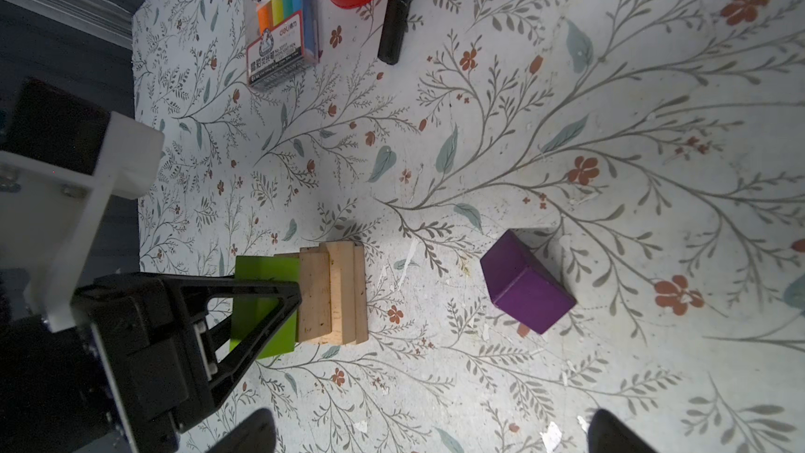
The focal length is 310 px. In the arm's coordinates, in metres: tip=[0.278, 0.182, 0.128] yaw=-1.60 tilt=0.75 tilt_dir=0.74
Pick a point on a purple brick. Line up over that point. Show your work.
Purple brick: pixel (527, 284)
Where the gripper would land: (532, 341)
Error right in the image ≈ 0.004 m
Error up in the image ≈ 0.034 m
Image right, in the arm's axes = (cos(yaw), sin(yaw)) = (cos(-1.60), sin(-1.60)) = (-0.029, -1.000)
Image up, in the arm's axes = (-sin(yaw), cos(yaw)) = (1.000, -0.029)
Move = error right × image right + error up × image up = 0.004 × (-0.029, -1.000) + 0.034 × (1.000, -0.029) = (0.034, -0.005) m
New position = tip + move = (0.278, 0.182) + (0.034, -0.005) = (0.312, 0.177) m
Length of the move = √(0.034² + (-0.005)²) = 0.034 m
Already lined up (within 0.02 m)? 0.034 ≥ 0.02, so no
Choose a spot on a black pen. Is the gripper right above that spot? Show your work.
Black pen: pixel (395, 21)
Where the gripper would land: (532, 341)
Error right in the image ≈ -0.090 m
Error up in the image ≈ 0.212 m
Image right, in the arm's axes = (cos(yaw), sin(yaw)) = (cos(-1.60), sin(-1.60)) = (-0.029, -1.000)
Image up, in the arm's axes = (-sin(yaw), cos(yaw)) = (1.000, -0.029)
Move = error right × image right + error up × image up = -0.090 × (-0.029, -1.000) + 0.212 × (1.000, -0.029) = (0.215, 0.084) m
New position = tip + move = (0.278, 0.182) + (0.215, 0.084) = (0.493, 0.266) m
Length of the move = √(0.215² + 0.084²) = 0.231 m
Lined up (within 0.02 m)? 0.231 ≥ 0.02, so no
